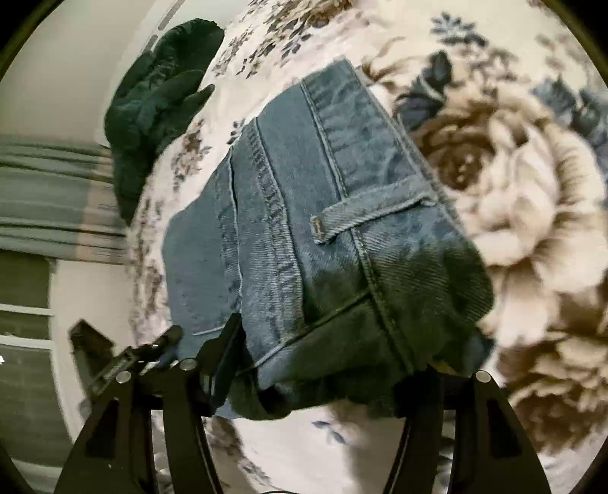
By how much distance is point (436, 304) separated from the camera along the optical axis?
73mm

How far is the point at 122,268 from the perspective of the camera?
1249mm

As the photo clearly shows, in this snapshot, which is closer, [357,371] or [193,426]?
[193,426]

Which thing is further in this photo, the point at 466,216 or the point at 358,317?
the point at 466,216

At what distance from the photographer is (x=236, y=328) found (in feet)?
0.332

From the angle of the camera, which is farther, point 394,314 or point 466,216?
point 466,216

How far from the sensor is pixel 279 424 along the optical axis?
0.849ft

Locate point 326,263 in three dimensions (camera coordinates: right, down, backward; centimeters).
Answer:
(1.1, 0.3, -9.6)

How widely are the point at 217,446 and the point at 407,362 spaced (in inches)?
21.07

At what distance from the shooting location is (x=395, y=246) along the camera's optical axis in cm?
8.4

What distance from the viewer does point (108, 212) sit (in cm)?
117.0

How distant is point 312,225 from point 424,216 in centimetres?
5.0

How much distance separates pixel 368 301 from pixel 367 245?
0.022 meters

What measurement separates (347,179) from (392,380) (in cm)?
8.9

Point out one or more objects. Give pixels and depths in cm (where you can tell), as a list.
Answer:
- dark green garment (160,103)
- jeans (323,213): 10.5 cm

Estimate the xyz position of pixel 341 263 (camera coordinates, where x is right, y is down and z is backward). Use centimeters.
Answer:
(1.7, 0.2, -9.1)

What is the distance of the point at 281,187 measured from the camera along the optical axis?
0.430 feet

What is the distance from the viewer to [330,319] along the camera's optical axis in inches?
3.36
